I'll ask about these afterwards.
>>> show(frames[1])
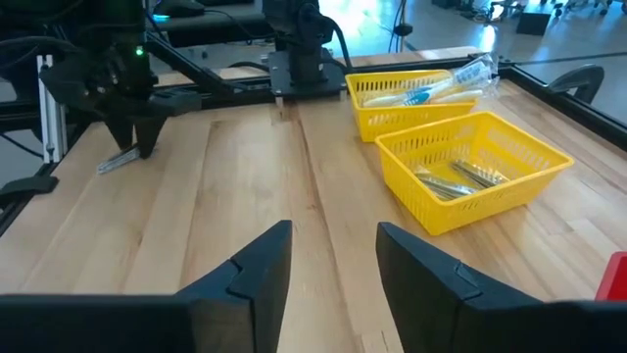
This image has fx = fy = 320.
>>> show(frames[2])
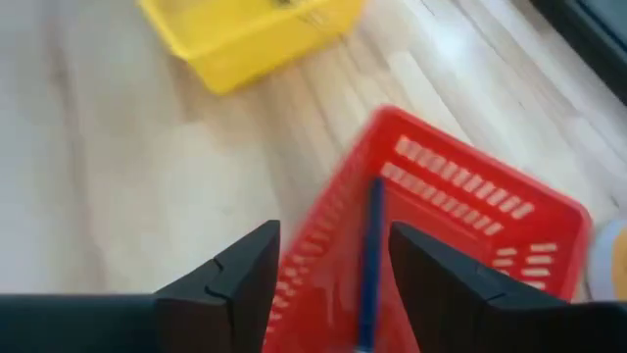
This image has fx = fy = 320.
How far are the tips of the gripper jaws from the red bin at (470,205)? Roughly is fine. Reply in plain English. The Euclidean distance from the gripper fingertips to the red bin at (470,205) is 4 inches.
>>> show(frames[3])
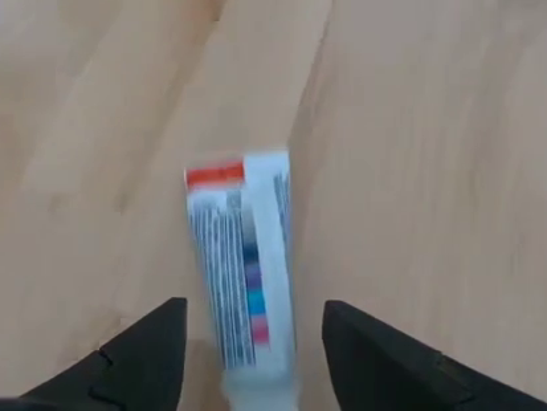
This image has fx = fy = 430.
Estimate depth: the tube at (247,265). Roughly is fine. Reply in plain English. Judging by eye, the tube at (247,265) is 5 inches from the camera.
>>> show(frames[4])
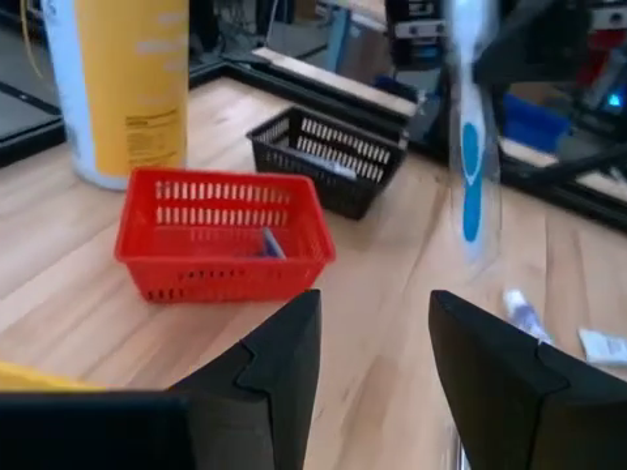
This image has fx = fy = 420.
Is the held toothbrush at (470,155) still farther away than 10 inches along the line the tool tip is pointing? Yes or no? No
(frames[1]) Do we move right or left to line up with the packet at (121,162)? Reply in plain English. Horizontally, the packet at (121,162) is offset from the gripper to the left.
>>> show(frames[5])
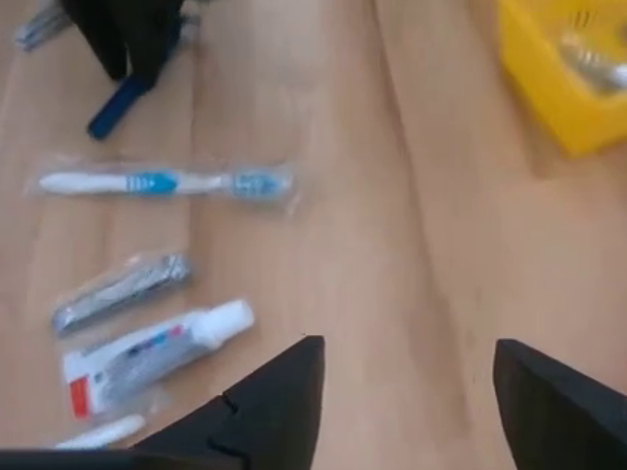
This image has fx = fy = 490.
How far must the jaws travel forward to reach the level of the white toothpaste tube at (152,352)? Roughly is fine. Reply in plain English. For the fingertips to be even with the white toothpaste tube at (152,352), the arm must advance 4 inches.
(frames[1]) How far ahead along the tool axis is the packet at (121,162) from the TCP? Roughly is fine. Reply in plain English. Along the tool axis, the packet at (121,162) sits beyond the tool tip by 12 inches.
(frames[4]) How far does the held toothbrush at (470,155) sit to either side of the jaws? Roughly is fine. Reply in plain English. Relative to the jaws, the side-to-side position of the held toothbrush at (470,155) is 2 inches right.
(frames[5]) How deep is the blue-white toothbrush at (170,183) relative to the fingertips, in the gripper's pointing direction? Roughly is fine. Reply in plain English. The approach-axis offset between the TCP and the blue-white toothbrush at (170,183) is 8 inches.
